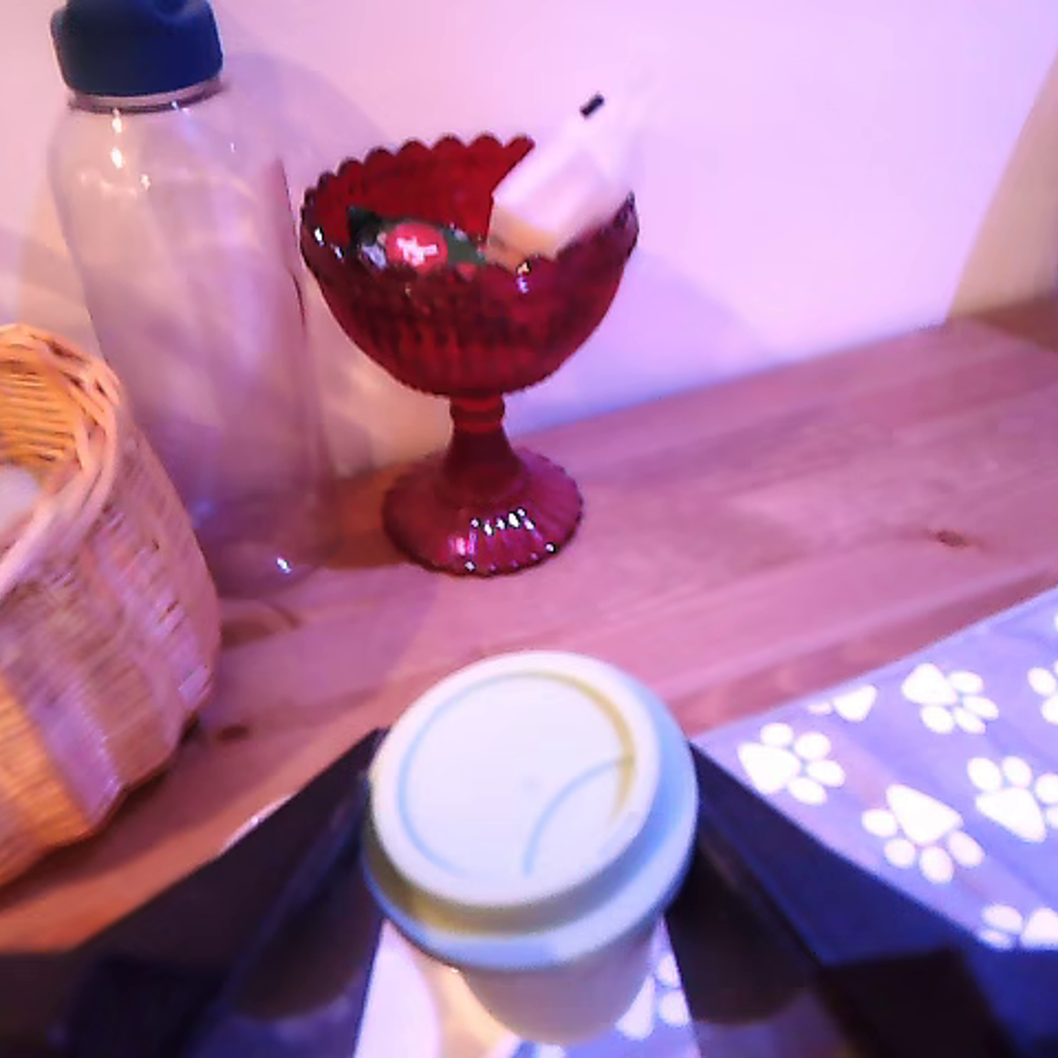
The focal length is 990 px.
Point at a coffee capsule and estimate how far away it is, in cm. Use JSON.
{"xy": [523, 803], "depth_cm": 10.3}
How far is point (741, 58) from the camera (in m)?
0.432
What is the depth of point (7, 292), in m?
0.386
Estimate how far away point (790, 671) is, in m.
0.378
